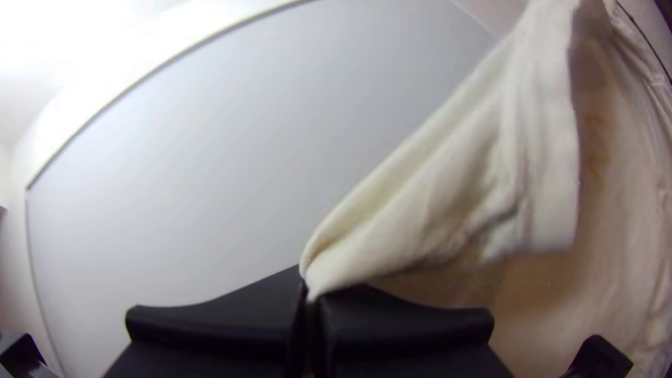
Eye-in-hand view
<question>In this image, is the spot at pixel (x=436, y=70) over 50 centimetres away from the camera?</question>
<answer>Yes</answer>
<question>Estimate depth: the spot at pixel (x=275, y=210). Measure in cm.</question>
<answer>About 50.3 centimetres.</answer>
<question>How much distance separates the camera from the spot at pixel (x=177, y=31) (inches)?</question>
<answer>Looks like 27.5 inches.</answer>
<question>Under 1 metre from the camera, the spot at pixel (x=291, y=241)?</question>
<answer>Yes</answer>
